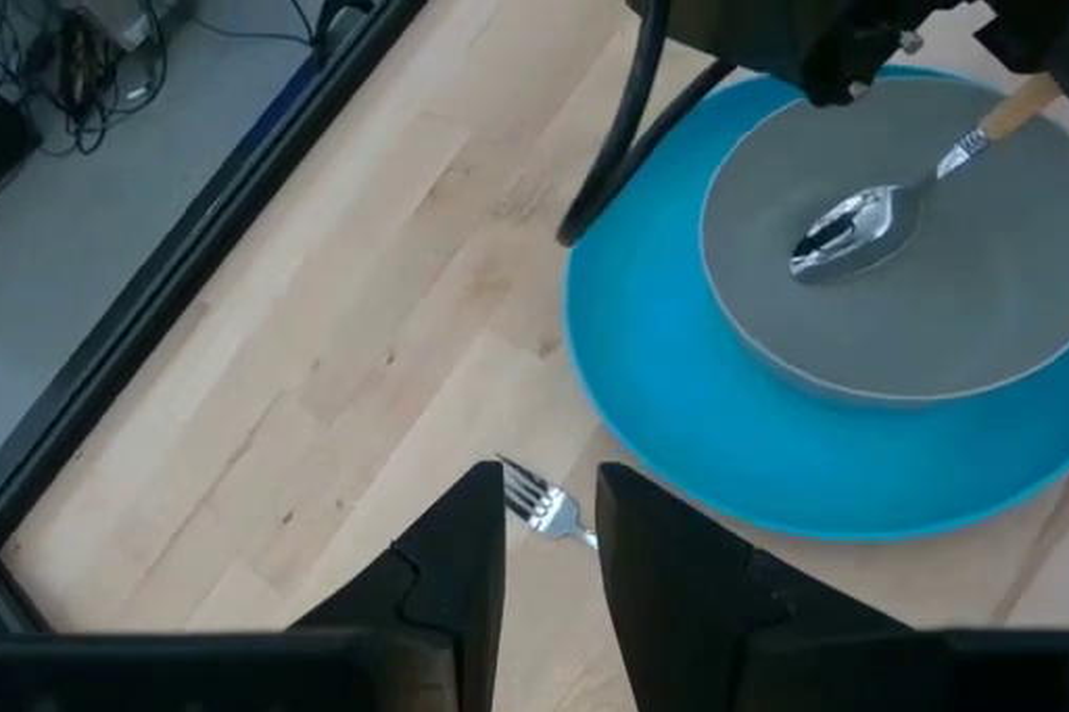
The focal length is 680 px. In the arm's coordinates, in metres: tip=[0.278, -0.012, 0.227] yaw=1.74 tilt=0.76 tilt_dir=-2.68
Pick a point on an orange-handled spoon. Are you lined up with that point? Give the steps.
Orange-handled spoon: pixel (846, 228)
Where the gripper would land, going straight down: (645, 592)
Gap right in the image ≈ 0.114 m
Gap up in the image ≈ 0.167 m
Image right, in the arm's axes = (cos(yaw), sin(yaw)) = (cos(1.74), sin(1.74)) = (-0.168, 0.986)
Image up, in the arm's axes = (-sin(yaw), cos(yaw)) = (-0.986, -0.168)
Move = gap right × image right + gap up × image up = 0.114 × (-0.168, 0.986) + 0.167 × (-0.986, -0.168) = (-0.184, 0.084) m
Goal = tip + move = (0.278, -0.012) + (-0.184, 0.084) = (0.094, 0.072) m
Length of the move = √((-0.184)² + 0.084²) = 0.202 m
Lined up (within 0.02 m)? 0.202 ≥ 0.02, so no
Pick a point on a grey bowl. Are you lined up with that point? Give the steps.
Grey bowl: pixel (948, 312)
Where the gripper would land, going straight down: (645, 592)
Gap right in the image ≈ 0.151 m
Gap up in the image ≈ 0.120 m
Image right, in the arm's axes = (cos(yaw), sin(yaw)) = (cos(1.74), sin(1.74)) = (-0.168, 0.986)
Image up, in the arm's axes = (-sin(yaw), cos(yaw)) = (-0.986, -0.168)
Move = gap right × image right + gap up × image up = 0.151 × (-0.168, 0.986) + 0.120 × (-0.986, -0.168) = (-0.144, 0.129) m
Goal = tip + move = (0.278, -0.012) + (-0.144, 0.129) = (0.134, 0.117) m
Length of the move = √((-0.144)² + 0.129²) = 0.193 m
Lined up (within 0.02 m)? 0.193 ≥ 0.02, so no
